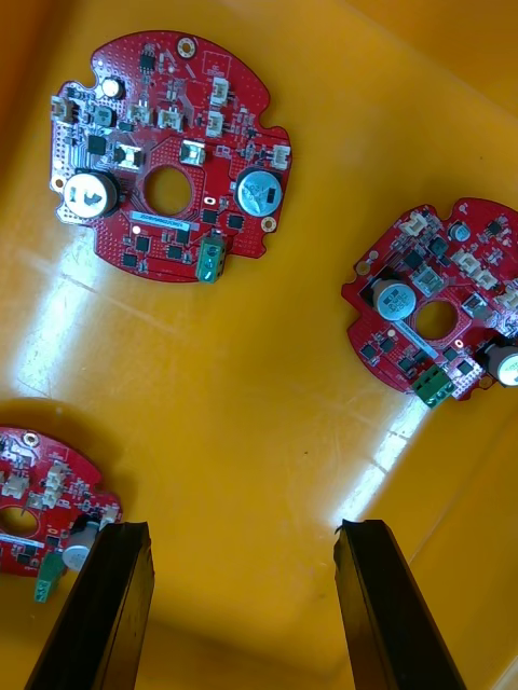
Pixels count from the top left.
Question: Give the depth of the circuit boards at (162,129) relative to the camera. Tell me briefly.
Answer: The camera sees the circuit boards at (162,129) at a depth of 6.2 in.

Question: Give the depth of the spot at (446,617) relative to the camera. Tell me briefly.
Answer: The camera sees the spot at (446,617) at a depth of 8.0 in.

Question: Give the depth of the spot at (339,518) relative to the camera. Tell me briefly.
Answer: The camera sees the spot at (339,518) at a depth of 8.7 in.

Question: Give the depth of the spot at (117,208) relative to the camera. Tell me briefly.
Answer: The camera sees the spot at (117,208) at a depth of 6.6 in.

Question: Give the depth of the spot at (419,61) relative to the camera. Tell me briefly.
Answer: The camera sees the spot at (419,61) at a depth of 6.7 in.

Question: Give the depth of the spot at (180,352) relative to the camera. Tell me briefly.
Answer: The camera sees the spot at (180,352) at a depth of 7.5 in.

